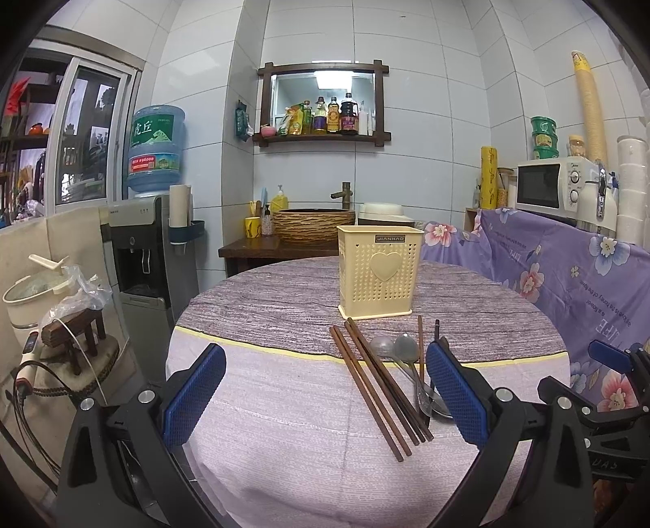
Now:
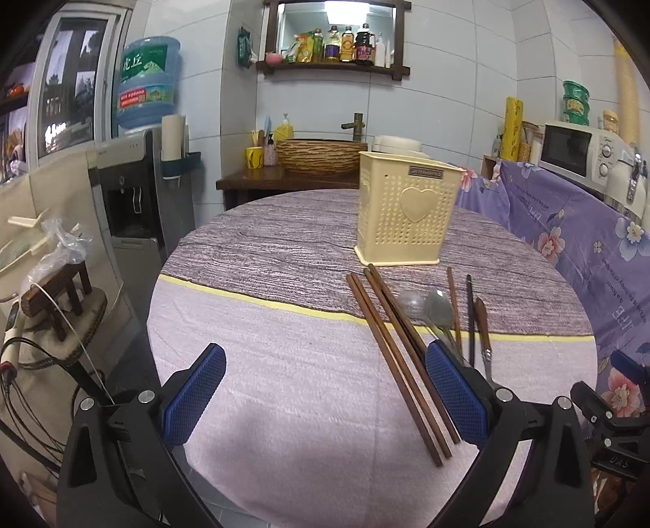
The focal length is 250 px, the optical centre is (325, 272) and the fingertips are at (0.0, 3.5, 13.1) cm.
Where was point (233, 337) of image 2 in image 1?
[238, 372]
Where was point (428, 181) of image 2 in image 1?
[393, 246]
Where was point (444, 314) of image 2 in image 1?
[409, 352]
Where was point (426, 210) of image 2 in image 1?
[393, 270]
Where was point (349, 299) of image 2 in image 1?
[331, 345]
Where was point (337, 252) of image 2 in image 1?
[323, 311]
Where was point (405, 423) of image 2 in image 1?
[372, 430]
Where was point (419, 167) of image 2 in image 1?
[383, 235]
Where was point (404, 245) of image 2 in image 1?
[377, 300]
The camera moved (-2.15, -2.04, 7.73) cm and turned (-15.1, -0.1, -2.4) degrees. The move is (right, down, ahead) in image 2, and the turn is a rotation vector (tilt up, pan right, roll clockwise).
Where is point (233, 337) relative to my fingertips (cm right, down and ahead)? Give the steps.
Same point in image 1: (238, 372)
Lens distortion: too large to triangulate
Depth by eye ≈ 22.8 cm
Right of the camera ≈ -9.1 cm
Down from the camera ≈ 6.4 cm
From the fingertips = (right, down, depth) - fingertips = (-9.1, 6.4, 22.8) - (0.0, 3.5, 13.1) = (-9.1, 2.9, 9.7) cm
If I closed now, would that point be between the fingertips? no
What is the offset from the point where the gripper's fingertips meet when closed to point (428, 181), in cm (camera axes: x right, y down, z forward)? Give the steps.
Same point in image 1: (393, 246)
Lens distortion: too large to triangulate
Depth by eye ≈ 29.3 cm
Right of the camera ≈ 13.6 cm
Down from the camera ≈ -12.0 cm
From the fingertips = (right, down, depth) - fingertips = (13.6, -12.0, 29.3) - (0.0, 3.5, 13.1) = (13.6, -15.5, 16.2) cm
If I closed now, would that point be between the fingertips? no
